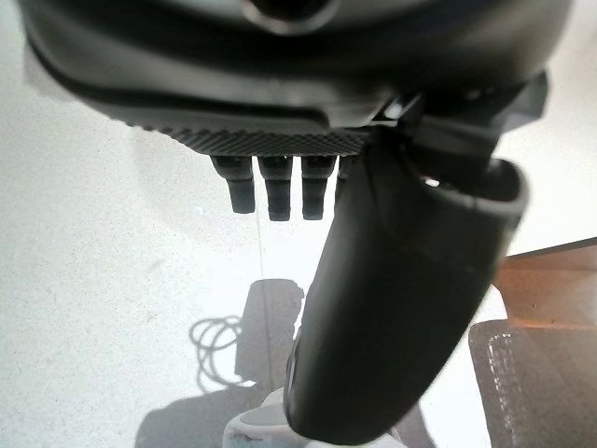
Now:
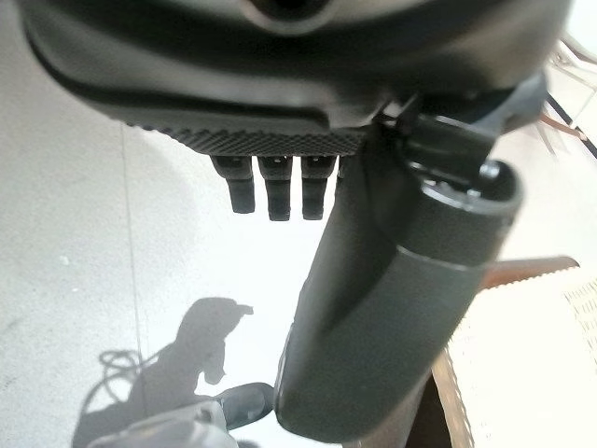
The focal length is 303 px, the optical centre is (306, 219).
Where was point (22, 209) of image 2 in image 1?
[167, 163]
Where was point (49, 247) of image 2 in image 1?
[188, 198]
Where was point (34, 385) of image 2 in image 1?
[172, 323]
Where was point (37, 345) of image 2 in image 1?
[176, 286]
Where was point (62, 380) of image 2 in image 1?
[196, 322]
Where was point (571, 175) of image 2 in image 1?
out of view
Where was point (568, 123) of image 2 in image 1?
out of view
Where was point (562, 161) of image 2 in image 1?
out of view
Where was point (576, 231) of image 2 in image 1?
out of view
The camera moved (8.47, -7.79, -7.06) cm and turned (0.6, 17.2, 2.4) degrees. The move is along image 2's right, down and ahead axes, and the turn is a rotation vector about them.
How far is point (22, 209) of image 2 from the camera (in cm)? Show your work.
Match in image 1: (167, 163)
Lens distortion: small
With the camera's turn undone = (167, 163) rotated by (-0.6, -17.2, -2.4) degrees = (32, 164)
Parallax in y = 164 − 209 = -45 px
Pixels from centre = 164 − 219 = -55 px
Depth = (focal length × move down − pixels from centre × move ahead) ÷ parallax = (303 × (-7.79) − (-55) × (-7.06)) ÷ (-45) = (-2360.37 − 388.3) ÷ (-45) = -2748.67 ÷ (-45) = 61.1 cm
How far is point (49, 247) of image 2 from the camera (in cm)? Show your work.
Match in image 1: (188, 198)
Lens distortion: small
With the camera's turn undone = (188, 198) rotated by (-0.6, -17.2, -2.4) degrees = (64, 206)
Parallax in y = 206 − 247 = -41 px
Pixels from centre = 206 − 219 = -13 px
Depth = (focal length × move down − pixels from centre × move ahead) ÷ parallax = (303 × (-7.79) − (-13) × (-7.06)) ÷ (-41) = (-2360.37 − 91.78) ÷ (-41) = -2452.15 ÷ (-41) = 59.8 cm
